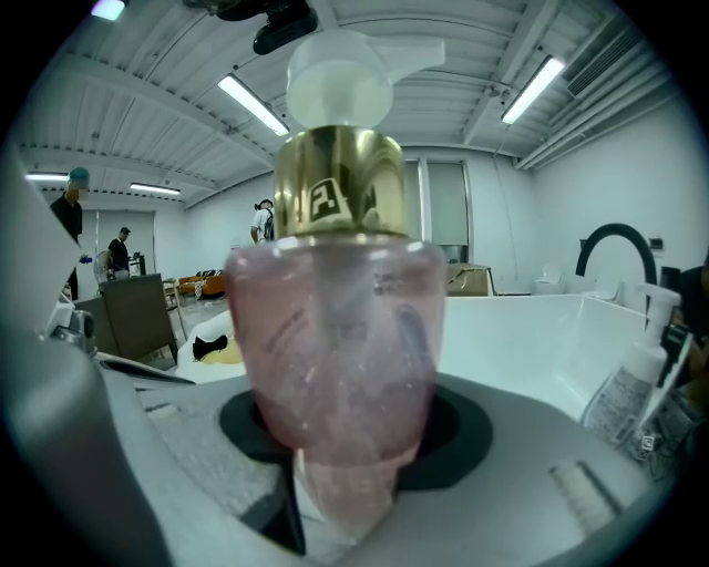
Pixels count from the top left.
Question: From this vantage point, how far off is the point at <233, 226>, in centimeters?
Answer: Roughly 357.4 cm from the viewpoint.

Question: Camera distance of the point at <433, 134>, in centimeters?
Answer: Looks like 225.6 cm.

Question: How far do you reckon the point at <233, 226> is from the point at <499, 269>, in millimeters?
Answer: That's roughly 5999 mm.

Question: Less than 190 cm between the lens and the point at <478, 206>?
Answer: No

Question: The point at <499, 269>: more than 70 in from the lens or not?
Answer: Yes

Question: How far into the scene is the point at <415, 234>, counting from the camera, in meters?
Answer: I'd estimate 2.995 m.

